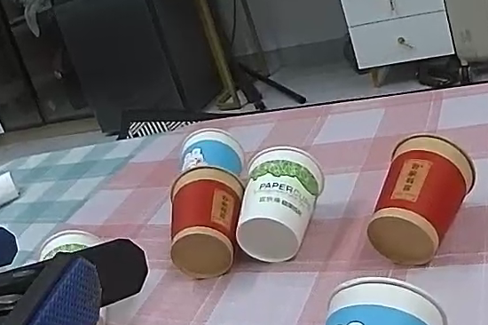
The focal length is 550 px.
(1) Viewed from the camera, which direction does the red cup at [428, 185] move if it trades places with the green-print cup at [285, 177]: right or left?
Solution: left
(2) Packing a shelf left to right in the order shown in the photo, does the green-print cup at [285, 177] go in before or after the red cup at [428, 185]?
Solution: before
